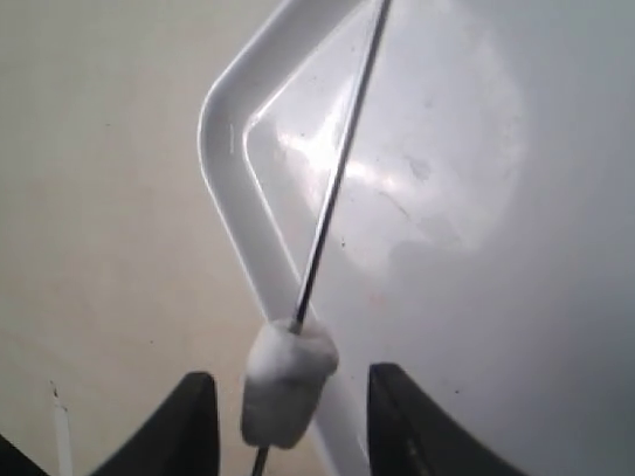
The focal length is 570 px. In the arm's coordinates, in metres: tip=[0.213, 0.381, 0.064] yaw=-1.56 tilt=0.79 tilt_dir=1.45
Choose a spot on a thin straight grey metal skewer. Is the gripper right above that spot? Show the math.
Thin straight grey metal skewer: pixel (361, 84)
Where the gripper would land: (464, 330)
Offset right in the picture ≈ -0.044 m
Offset up in the picture ≈ 0.069 m
Picture right, in the arm's axes = (cos(yaw), sin(yaw)) = (cos(-1.56), sin(-1.56)) = (0.011, -1.000)
Picture up, in the arm's axes = (-sin(yaw), cos(yaw)) = (1.000, 0.011)
Move = offset right * picture right + offset up * picture up = -0.044 * (0.011, -1.000) + 0.069 * (1.000, 0.011) = (0.069, 0.045) m
Target = tip + move = (0.213, 0.381) + (0.069, 0.045) = (0.282, 0.426) m
Distance to move = sqrt(0.069^2 + 0.045^2) = 0.082 m
Lined up (within 0.02 m)? 0.082 >= 0.02, so no
